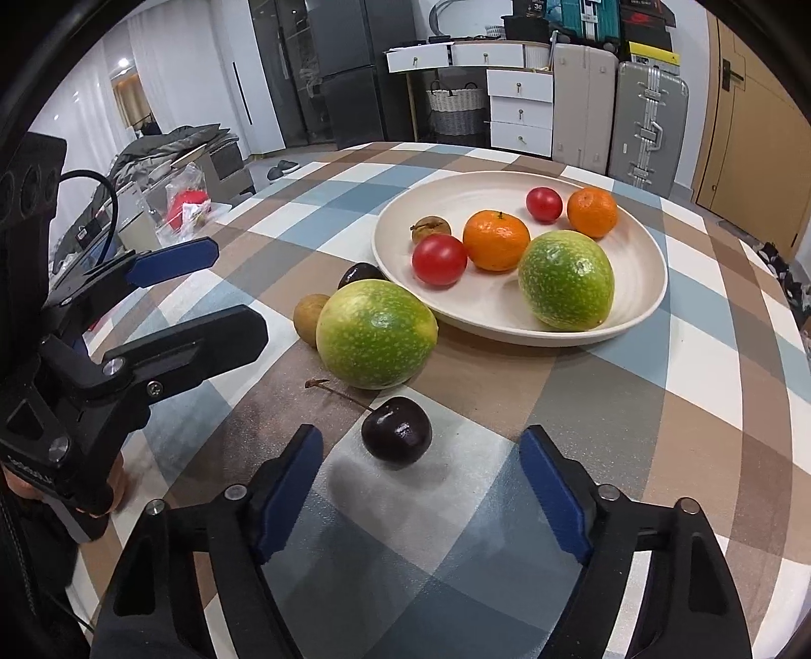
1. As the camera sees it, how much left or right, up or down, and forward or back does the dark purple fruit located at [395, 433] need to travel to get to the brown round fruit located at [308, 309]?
Left: 2.1 inches / up: 2.2 inches / forward: 1.8 inches
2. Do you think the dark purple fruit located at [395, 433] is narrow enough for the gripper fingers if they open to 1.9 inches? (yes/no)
Yes
